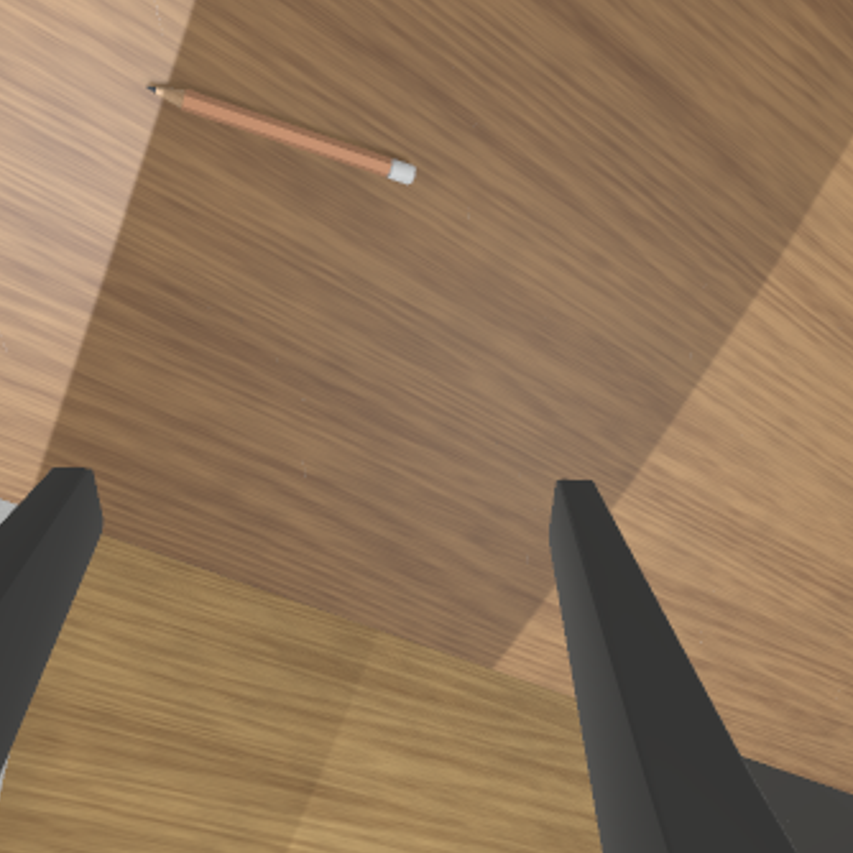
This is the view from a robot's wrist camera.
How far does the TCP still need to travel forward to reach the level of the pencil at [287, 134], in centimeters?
28.3 cm ahead.
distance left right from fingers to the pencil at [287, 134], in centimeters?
About 4.4 cm to the left, I think.
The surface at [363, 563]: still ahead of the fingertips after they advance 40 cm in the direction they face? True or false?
false
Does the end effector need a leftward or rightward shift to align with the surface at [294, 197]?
Hmm, left.
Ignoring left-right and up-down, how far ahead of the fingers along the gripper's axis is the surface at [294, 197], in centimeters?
Something like 29.0 cm.
